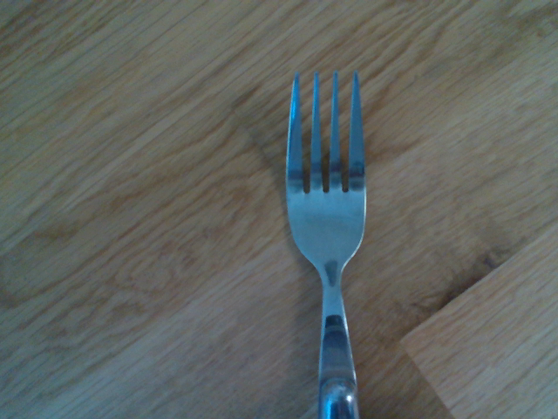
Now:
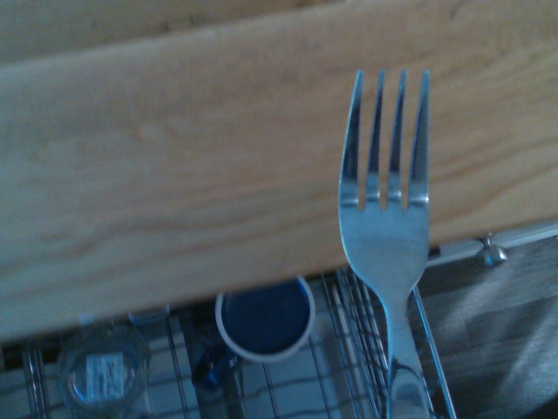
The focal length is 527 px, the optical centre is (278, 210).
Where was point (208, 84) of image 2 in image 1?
out of view
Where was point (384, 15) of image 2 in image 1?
out of view
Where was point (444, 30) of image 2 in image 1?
out of view
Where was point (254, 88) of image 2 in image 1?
out of view
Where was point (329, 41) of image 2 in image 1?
out of view
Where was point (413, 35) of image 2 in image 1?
out of view
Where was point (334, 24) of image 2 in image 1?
out of view
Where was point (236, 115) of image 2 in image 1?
out of view
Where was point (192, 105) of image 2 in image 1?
out of view
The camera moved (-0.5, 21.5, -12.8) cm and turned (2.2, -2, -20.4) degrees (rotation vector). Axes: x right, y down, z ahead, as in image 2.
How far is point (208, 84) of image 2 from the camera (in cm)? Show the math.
Match in image 1: out of view, so can't triangulate
Estimated depth ≈ 27.9 cm
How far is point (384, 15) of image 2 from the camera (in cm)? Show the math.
Match in image 1: out of view, so can't triangulate
Estimated depth ≈ 29.1 cm
